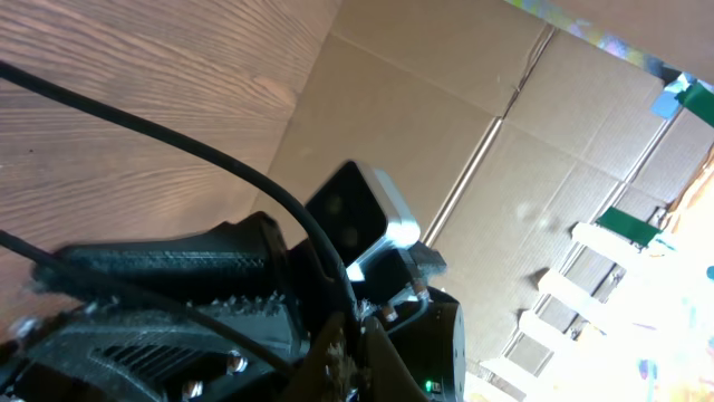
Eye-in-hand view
- depth reading for point x=138, y=380: 12.6 centimeters
- distance camera to point x=60, y=259: 10.5 centimeters
- measured depth of point x=131, y=329: 10.9 centimeters
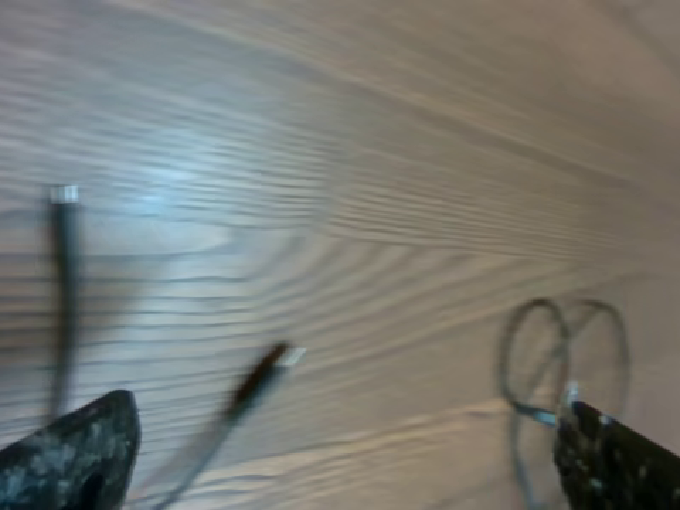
- depth reading for point x=475, y=207: 33.9 centimeters
- distance camera to point x=233, y=98: 22.0 centimeters
- measured depth of point x=582, y=329: 46.5 centimeters
